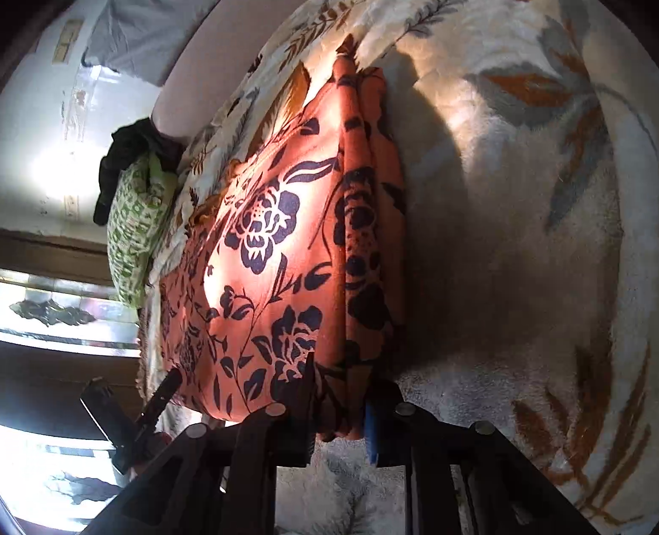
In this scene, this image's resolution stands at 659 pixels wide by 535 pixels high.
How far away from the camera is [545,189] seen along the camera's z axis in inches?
2.96

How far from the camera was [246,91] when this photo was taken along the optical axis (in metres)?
0.392

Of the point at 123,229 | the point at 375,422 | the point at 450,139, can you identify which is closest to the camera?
the point at 375,422

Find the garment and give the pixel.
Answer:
(271,255)

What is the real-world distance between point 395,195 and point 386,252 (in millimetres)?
30

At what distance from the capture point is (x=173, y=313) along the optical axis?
335 millimetres

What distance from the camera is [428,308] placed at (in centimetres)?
10.5

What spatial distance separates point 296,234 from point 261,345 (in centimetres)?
6.9

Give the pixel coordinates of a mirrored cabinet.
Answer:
(56, 310)

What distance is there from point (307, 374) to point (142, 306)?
37.06 inches

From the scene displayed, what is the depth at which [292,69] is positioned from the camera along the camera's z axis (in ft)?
0.949

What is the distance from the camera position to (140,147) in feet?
1.806

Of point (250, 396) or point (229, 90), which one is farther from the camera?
point (229, 90)

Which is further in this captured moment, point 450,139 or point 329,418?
point 450,139

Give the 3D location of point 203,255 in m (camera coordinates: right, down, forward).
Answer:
(-0.136, -0.015, 0.260)

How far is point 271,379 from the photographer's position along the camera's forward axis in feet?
0.449

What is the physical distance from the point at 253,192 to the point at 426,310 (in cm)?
15.4

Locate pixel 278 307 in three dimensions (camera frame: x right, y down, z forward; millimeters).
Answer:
(-29, 22, 144)

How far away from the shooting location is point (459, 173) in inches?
4.14
